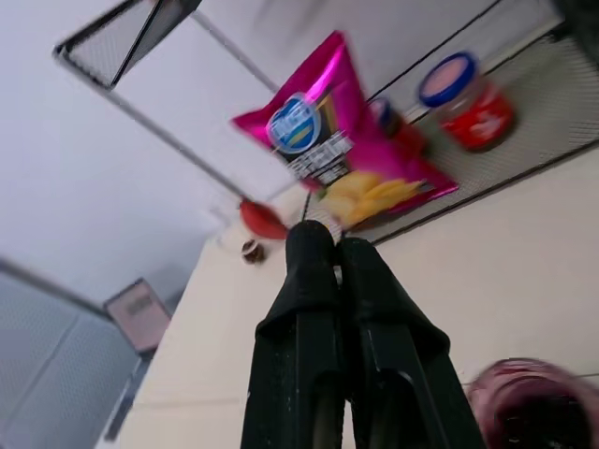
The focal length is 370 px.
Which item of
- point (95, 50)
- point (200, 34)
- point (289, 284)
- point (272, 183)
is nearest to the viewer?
point (289, 284)

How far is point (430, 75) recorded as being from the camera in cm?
35.2

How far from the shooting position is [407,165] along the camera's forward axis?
1.129ft

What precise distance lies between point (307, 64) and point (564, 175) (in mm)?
222

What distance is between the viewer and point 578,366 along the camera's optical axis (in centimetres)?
20.5

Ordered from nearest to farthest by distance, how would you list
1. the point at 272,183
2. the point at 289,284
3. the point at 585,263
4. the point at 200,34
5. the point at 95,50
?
1. the point at 289,284
2. the point at 585,263
3. the point at 95,50
4. the point at 200,34
5. the point at 272,183

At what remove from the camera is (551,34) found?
379 millimetres

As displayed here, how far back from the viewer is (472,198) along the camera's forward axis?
0.336 m

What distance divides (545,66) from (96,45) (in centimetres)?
41.9

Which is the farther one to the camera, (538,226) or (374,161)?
(374,161)

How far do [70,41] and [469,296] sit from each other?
37.8 cm

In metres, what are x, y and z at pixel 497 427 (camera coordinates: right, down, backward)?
(0.082, 0.083, -0.149)

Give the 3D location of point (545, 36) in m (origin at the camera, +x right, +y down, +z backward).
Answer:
(0.261, -0.198, -0.385)

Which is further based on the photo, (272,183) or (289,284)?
(272,183)

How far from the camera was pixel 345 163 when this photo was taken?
1.109ft

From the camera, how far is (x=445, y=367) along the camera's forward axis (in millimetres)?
62

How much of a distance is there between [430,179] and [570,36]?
19.7 centimetres

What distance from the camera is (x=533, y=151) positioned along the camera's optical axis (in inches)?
12.40

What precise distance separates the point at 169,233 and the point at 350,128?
0.700m

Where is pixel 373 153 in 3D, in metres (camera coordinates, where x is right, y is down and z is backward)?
(0.070, -0.064, -0.331)

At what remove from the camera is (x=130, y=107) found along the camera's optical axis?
60.7cm

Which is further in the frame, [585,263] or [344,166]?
[344,166]

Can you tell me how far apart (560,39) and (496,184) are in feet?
0.595
